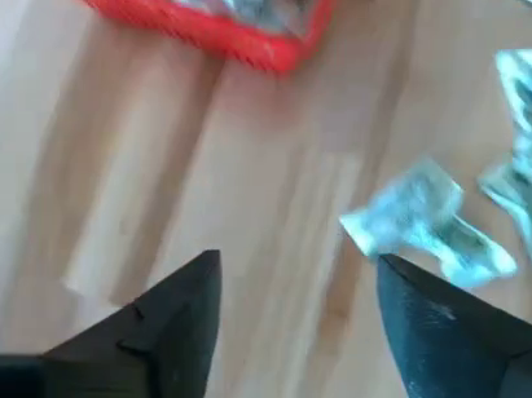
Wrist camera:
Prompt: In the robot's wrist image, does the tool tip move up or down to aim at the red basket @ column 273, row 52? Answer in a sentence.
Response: I'd say up.

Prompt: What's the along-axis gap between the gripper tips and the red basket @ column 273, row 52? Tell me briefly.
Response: 11.7 centimetres forward.

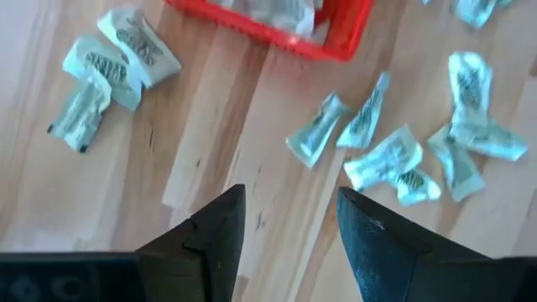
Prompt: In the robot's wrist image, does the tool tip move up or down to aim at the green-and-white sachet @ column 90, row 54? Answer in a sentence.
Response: I'd say up.

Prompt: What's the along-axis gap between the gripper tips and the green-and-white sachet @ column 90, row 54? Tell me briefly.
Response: 12.4 centimetres forward.

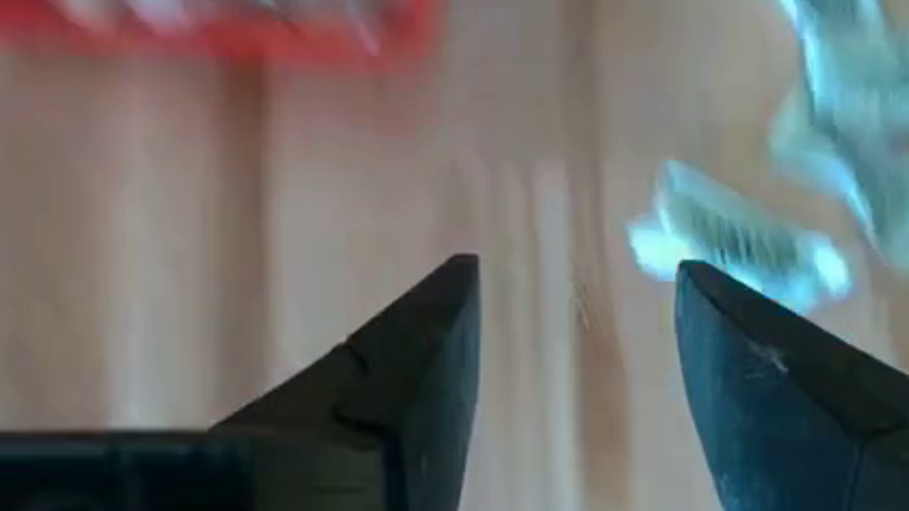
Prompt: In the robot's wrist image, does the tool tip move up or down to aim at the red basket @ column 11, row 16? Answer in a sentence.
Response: I'd say up.

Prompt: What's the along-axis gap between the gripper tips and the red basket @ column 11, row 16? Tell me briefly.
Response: 7.0 centimetres forward.

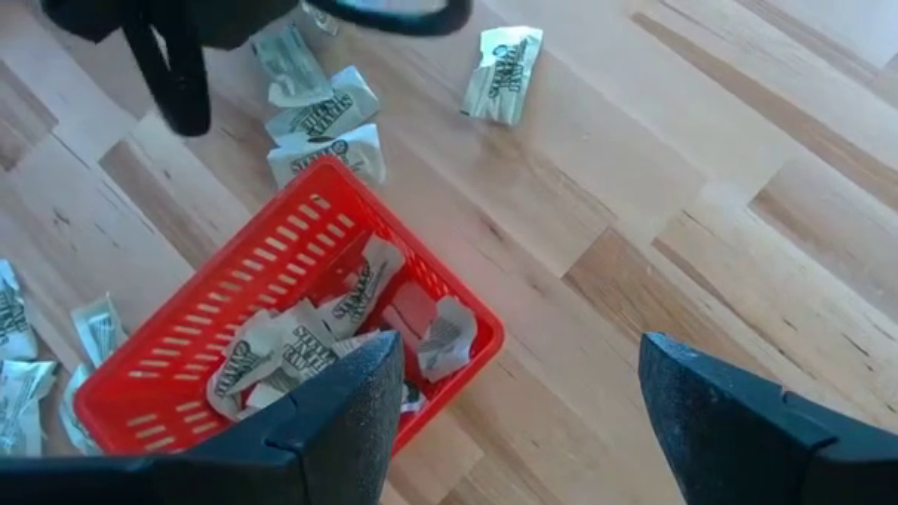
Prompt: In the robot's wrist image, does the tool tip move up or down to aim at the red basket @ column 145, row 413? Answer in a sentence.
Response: I'd say down.

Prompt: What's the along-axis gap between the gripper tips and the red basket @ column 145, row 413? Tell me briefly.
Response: 8.3 centimetres forward.

